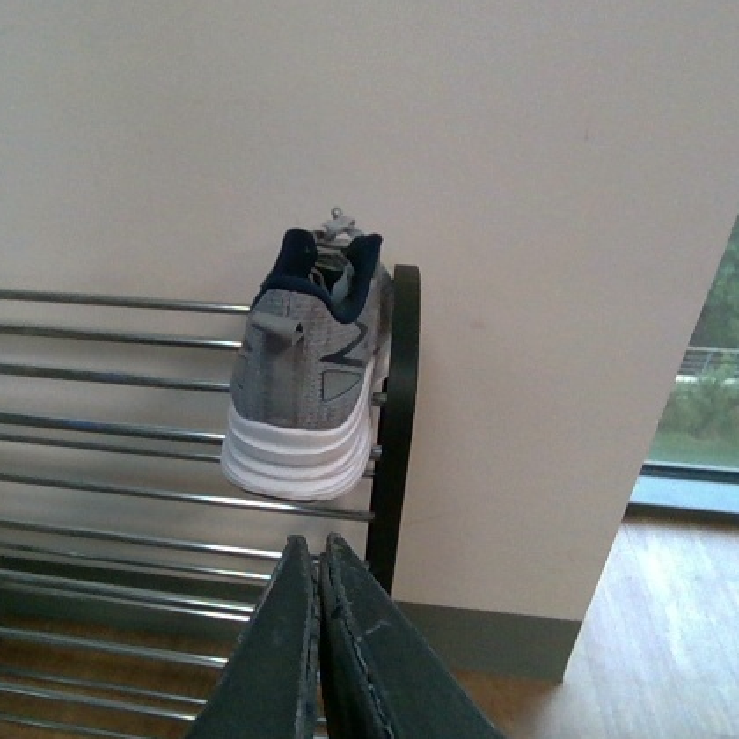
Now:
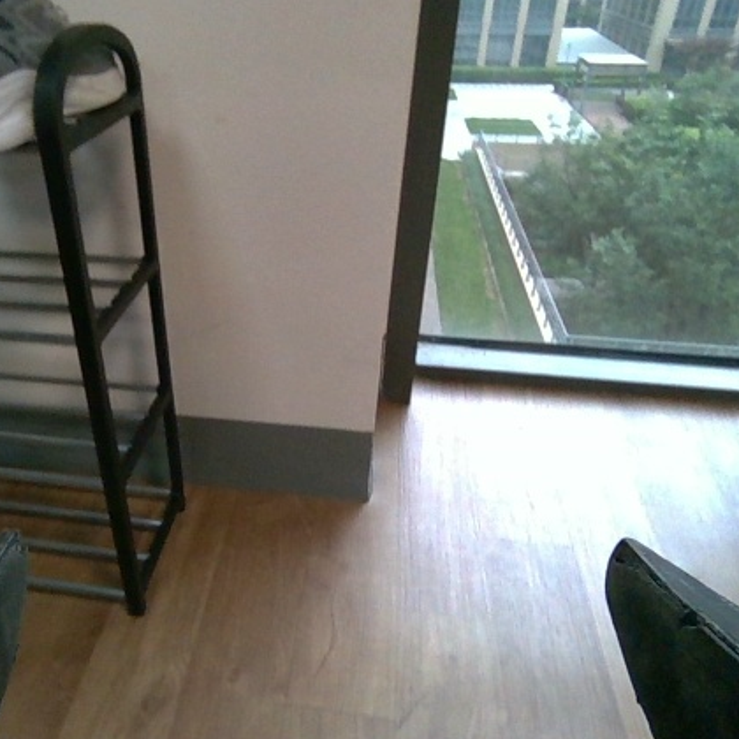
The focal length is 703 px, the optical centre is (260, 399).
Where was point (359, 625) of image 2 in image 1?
hidden
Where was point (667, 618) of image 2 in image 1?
on the gripper
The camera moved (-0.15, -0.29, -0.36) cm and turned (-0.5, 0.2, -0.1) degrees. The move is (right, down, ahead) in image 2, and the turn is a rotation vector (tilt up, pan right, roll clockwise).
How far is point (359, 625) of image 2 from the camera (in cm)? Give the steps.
In image 1: hidden, so can't triangulate
Estimated depth ≈ 73.0 cm
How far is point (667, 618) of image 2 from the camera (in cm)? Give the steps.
In image 1: it moves with the camera, so can't triangulate
Estimated depth ≈ 8.6 cm
